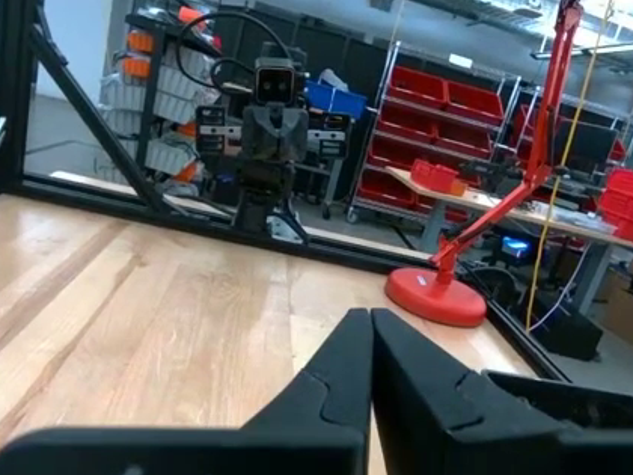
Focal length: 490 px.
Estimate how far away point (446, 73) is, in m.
4.885
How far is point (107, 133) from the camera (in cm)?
69.5
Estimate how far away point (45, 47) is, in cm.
64.5
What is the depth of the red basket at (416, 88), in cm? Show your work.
Physical size ≈ 54.5 cm
Edge pixels: (390, 79), (447, 95)
Size in the image = √((447 - 390)² + (95 - 79)²) = 59 px
Distance = focal length · physical size / size in the image = 490 · 54.5 / 59 = 452.6 cm
